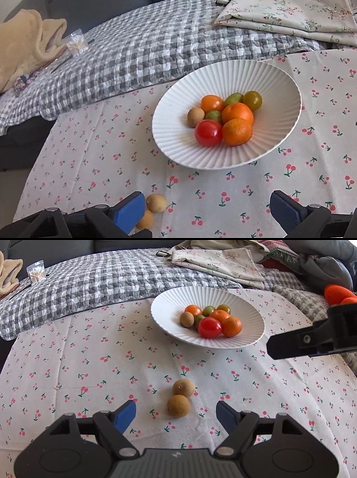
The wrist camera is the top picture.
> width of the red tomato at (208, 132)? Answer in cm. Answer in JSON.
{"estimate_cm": 3.5}
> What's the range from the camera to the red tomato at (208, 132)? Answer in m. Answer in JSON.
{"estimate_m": 0.285}
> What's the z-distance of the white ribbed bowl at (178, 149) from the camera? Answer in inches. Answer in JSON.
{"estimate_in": 11.7}
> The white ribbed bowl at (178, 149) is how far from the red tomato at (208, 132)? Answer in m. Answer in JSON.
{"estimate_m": 0.047}
